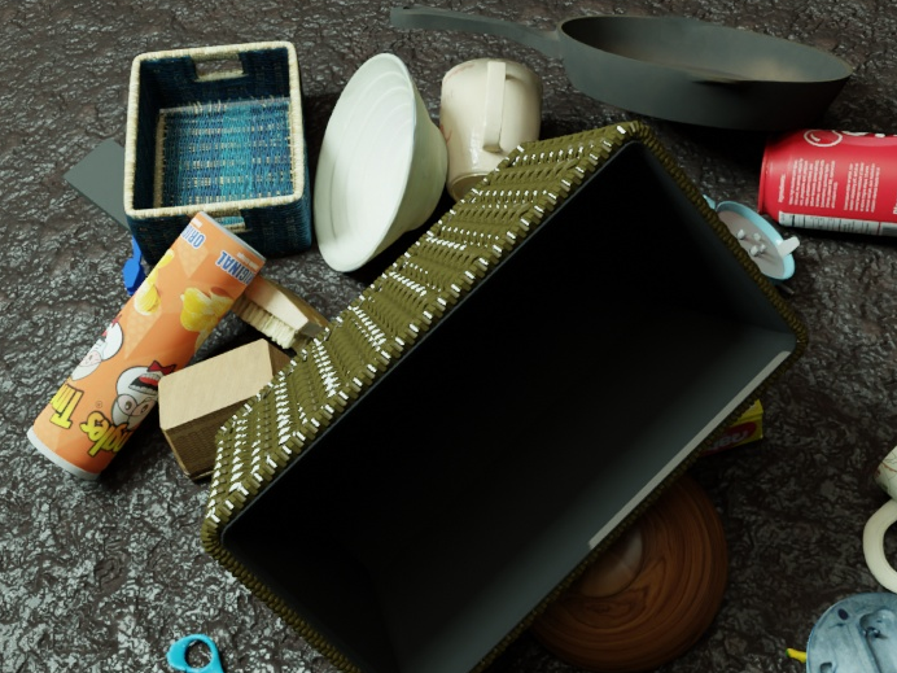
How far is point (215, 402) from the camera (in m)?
0.85
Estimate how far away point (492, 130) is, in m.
0.92
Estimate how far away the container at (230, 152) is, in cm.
101.4
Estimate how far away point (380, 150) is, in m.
0.93
